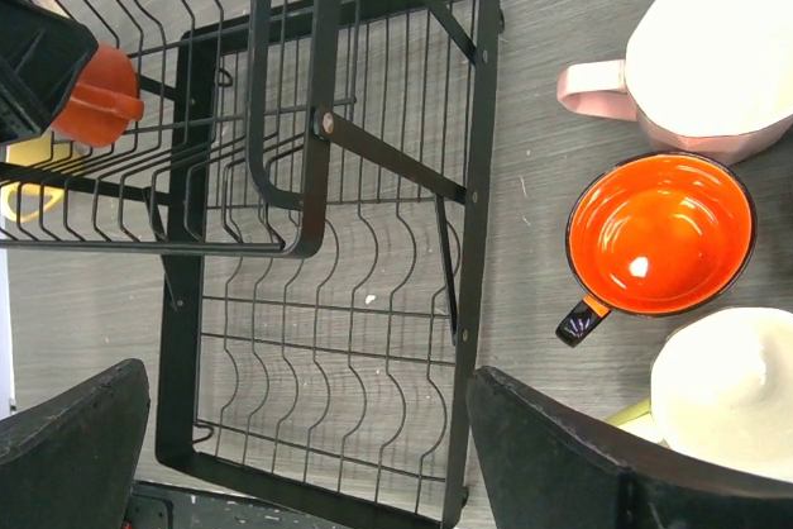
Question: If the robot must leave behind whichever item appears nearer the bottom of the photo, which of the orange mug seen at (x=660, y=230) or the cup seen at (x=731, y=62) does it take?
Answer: the cup

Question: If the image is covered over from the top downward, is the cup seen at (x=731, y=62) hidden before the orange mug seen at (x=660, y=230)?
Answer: yes

